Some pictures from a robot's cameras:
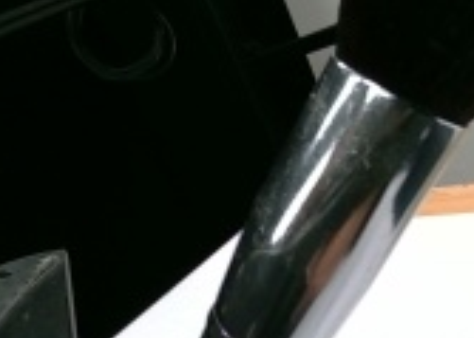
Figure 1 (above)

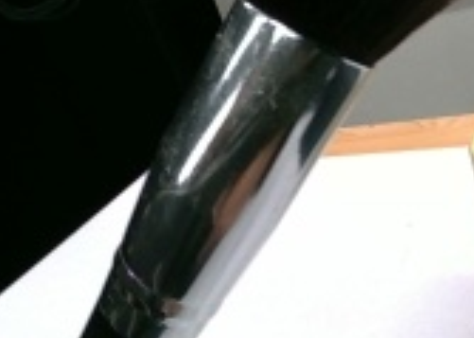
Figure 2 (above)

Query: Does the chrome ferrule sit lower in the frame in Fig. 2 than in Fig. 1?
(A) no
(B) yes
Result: A
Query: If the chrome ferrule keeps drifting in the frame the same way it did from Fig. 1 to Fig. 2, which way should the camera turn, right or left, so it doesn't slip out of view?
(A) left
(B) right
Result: A
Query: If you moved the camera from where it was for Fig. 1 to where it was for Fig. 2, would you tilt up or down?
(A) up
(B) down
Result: B
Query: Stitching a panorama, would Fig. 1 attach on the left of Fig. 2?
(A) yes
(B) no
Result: A
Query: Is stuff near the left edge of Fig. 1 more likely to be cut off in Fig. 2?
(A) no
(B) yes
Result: B
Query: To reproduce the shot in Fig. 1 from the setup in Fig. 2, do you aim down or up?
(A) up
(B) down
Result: A
